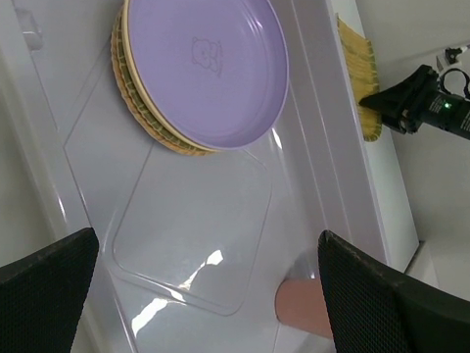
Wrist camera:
Measure the sideways offset of the round yellow woven plate at (136, 78) from the jaws. [cm] -> left by 6.5
the lavender plate at (208, 42) less than 40 cm from the end effector fingertips -> yes
How far must I push the gripper forward so the fingertips line up with the round yellow woven plate at (136, 78) in cm? Just the number. -> 19.3
